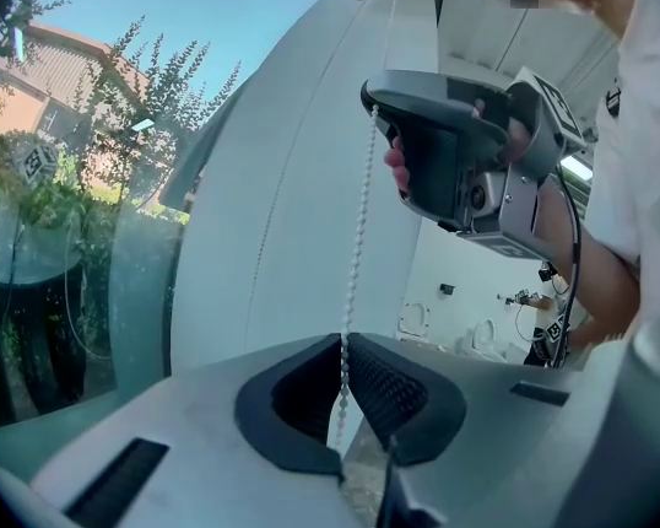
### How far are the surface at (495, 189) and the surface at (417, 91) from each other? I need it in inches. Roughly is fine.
3 in.

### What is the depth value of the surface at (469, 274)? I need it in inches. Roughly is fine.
87 in.

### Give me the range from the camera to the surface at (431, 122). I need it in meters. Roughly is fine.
0.10 m.

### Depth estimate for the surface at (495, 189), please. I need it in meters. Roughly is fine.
0.08 m.

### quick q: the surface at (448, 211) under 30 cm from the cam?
Yep.

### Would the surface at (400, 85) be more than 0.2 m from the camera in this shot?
Nope.

